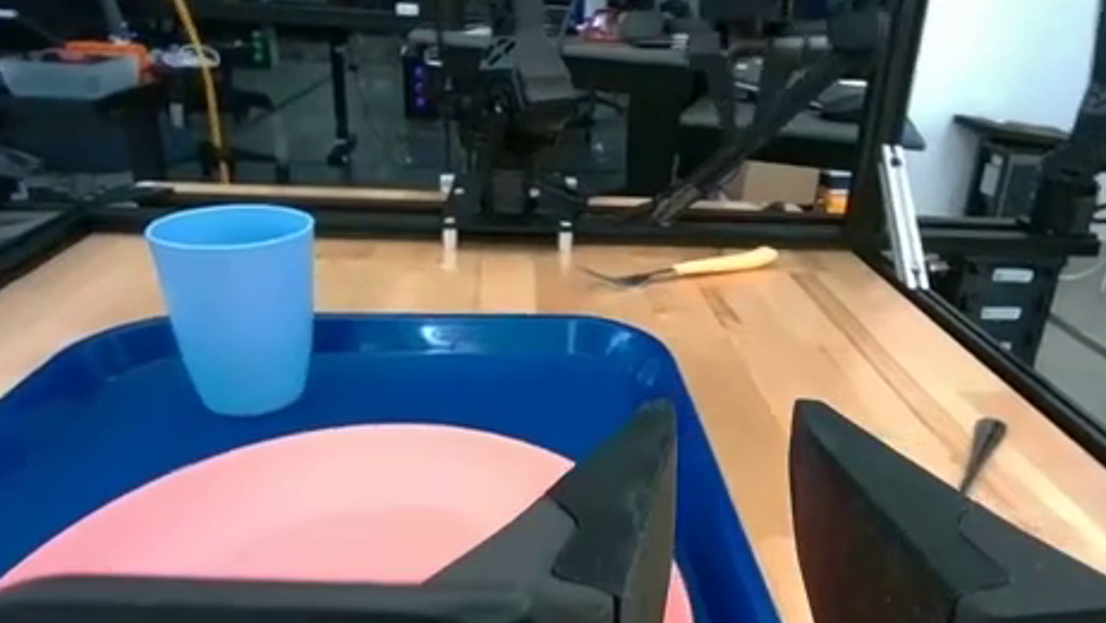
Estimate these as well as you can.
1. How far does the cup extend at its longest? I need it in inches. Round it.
5 in
